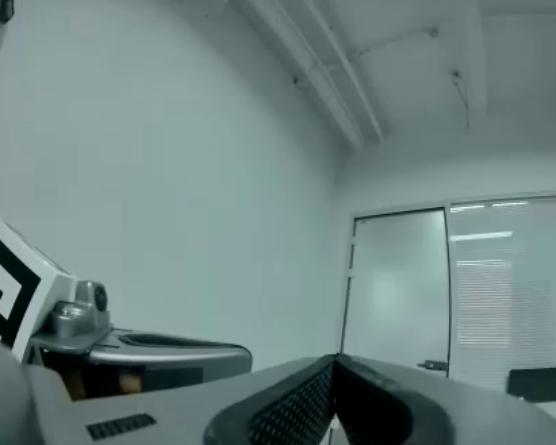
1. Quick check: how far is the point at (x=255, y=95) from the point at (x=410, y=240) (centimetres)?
183 centimeters.
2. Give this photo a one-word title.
Indoors
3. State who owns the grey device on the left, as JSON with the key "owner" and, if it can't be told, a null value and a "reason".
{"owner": null, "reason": "The photo doesn't show who owns it."}
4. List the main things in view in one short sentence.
A dark gripper, a grey device, part of a black-and-white marker, a door, a glass panel with blinds, and ceiling pipes are in view.
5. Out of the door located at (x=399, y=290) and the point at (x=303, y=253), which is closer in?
The door located at (x=399, y=290).
